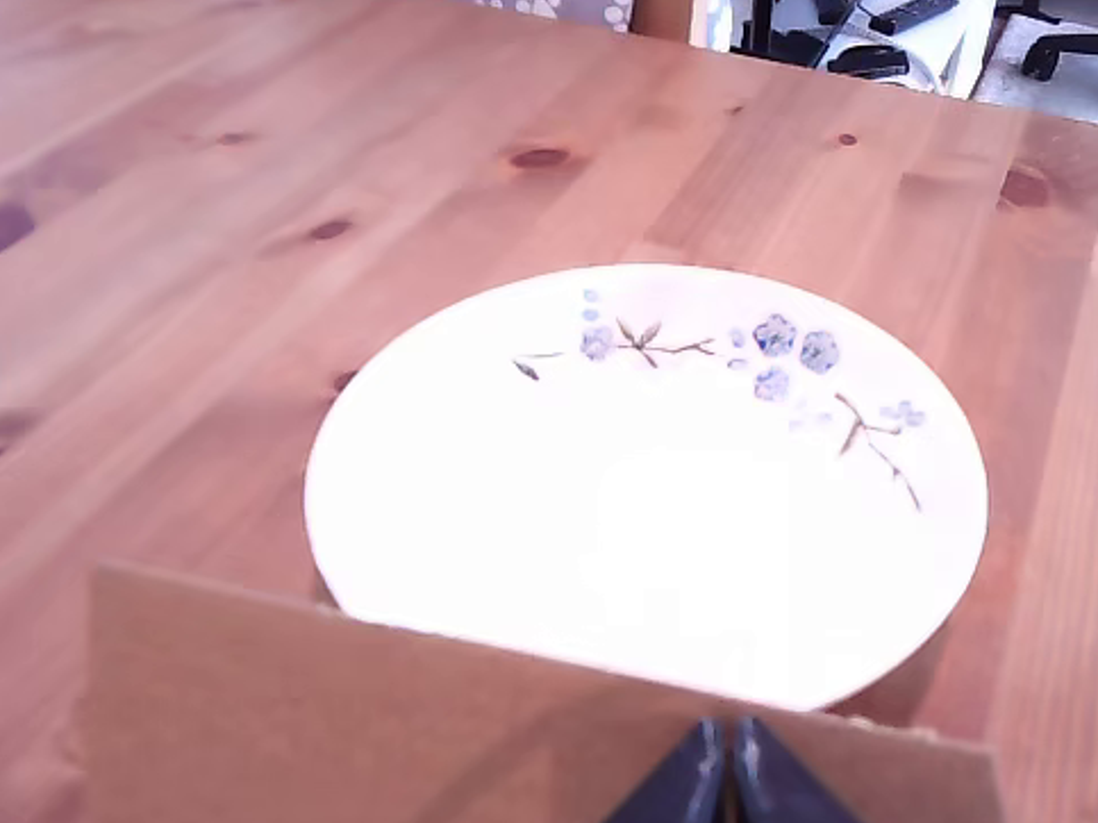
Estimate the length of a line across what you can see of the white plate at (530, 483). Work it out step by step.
Actual size: about 19.6 cm
Edge pixels: (338, 401), (983, 537)
Size in the image = sqrt((983 - 338)^2 + (537 - 401)^2) = 659 px
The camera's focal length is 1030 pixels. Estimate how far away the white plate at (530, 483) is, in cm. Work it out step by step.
Distance = focal length * actual size / size in the image = 1030 * 19.6 / 659 = 30.6 cm
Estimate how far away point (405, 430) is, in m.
0.33
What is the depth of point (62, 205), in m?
0.46
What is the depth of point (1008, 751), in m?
0.28
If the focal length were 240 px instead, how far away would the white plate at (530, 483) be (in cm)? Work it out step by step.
Distance = focal length * actual size / size in the image = 240 * 19.6 / 659 = 7.1 cm
